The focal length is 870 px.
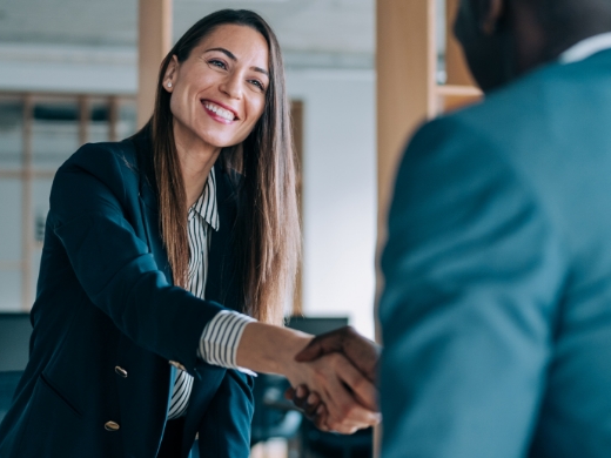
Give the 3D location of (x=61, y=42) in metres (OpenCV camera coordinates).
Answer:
(-2.40, -1.84, 8.38)

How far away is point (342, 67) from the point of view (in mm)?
9242

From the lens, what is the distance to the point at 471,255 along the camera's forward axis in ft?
2.03

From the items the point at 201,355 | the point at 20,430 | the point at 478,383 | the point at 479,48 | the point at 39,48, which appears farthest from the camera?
the point at 39,48

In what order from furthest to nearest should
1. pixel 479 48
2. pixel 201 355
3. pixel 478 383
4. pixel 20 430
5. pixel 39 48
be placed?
pixel 39 48, pixel 20 430, pixel 201 355, pixel 479 48, pixel 478 383

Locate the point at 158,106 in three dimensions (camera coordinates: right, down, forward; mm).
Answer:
(-302, -252, 1758)

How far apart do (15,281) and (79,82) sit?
227cm

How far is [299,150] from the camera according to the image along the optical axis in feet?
31.2

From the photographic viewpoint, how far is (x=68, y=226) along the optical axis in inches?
55.3

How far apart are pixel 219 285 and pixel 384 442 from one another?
105 cm

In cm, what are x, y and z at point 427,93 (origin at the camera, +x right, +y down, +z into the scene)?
(46, -51, 332)

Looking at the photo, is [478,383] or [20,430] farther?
[20,430]

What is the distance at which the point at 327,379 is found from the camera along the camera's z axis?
1.22 metres

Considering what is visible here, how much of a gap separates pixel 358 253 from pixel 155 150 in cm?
812

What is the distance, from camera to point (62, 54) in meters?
8.52

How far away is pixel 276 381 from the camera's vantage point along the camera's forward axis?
512 cm

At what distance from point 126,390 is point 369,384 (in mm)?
501

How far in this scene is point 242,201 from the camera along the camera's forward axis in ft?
5.84

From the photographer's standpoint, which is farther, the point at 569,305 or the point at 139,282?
the point at 139,282

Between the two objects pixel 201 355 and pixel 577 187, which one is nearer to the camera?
pixel 577 187

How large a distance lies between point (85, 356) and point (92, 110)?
8162 mm

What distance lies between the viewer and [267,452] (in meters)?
7.38

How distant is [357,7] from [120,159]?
607 cm
